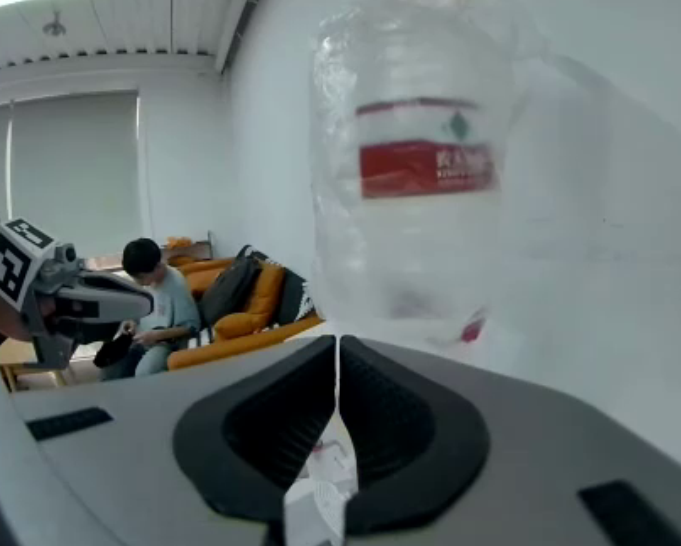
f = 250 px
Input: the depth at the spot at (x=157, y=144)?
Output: 207.0 centimeters
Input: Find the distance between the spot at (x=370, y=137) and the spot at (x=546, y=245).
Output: 32.4 centimeters
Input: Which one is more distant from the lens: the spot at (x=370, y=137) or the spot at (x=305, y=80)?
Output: the spot at (x=305, y=80)
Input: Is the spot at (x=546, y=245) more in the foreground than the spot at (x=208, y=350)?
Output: yes
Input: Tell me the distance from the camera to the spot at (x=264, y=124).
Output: 138.4 centimeters
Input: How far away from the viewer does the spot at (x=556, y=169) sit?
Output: 28.5 centimeters
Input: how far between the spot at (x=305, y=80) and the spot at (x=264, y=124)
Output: 61.9 centimeters
